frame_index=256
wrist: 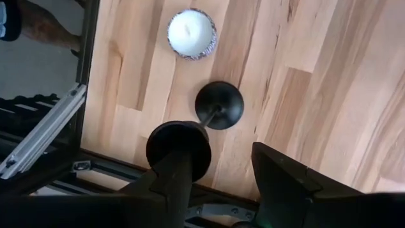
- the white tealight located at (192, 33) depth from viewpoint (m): 0.257
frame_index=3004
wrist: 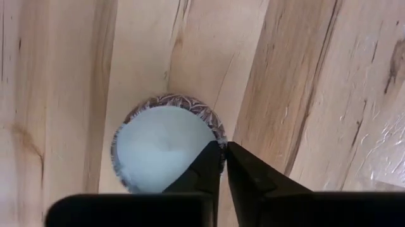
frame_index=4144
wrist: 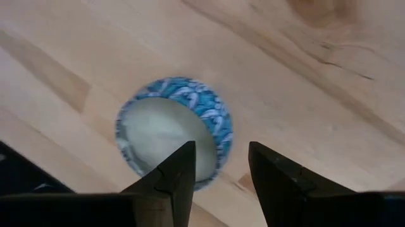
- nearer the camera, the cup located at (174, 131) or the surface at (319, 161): cup located at (174, 131)
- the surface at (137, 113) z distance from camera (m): 0.101
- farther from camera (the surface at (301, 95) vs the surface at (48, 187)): surface at (48, 187)
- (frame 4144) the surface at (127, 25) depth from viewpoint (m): 0.120
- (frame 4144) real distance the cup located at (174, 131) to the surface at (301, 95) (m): 0.070
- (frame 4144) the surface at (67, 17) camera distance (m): 0.129
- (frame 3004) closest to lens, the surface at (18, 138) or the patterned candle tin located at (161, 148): patterned candle tin located at (161, 148)
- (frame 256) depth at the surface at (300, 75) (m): 0.275
